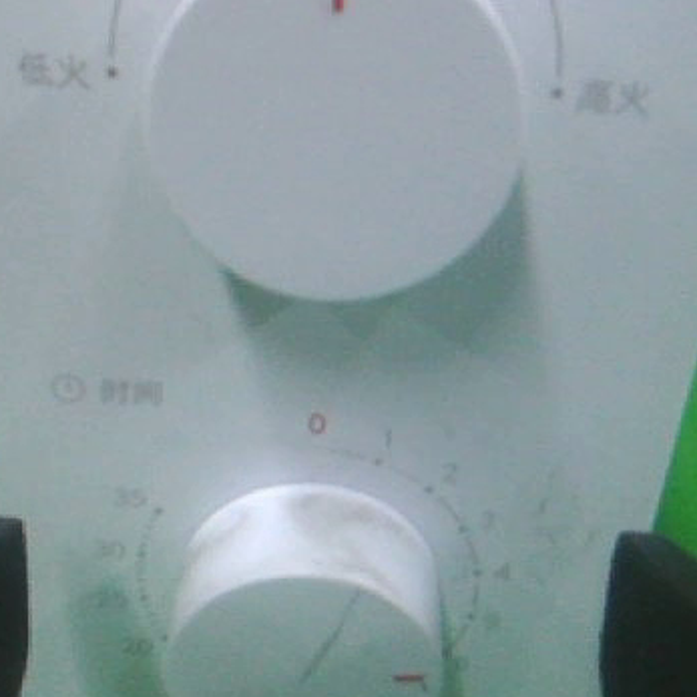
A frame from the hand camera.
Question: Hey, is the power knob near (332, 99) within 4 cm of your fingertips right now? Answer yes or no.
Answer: no

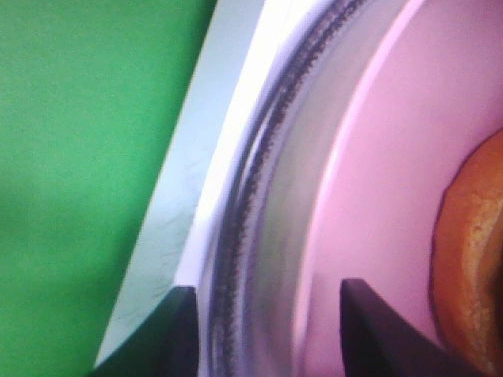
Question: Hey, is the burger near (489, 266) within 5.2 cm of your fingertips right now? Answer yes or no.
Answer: no

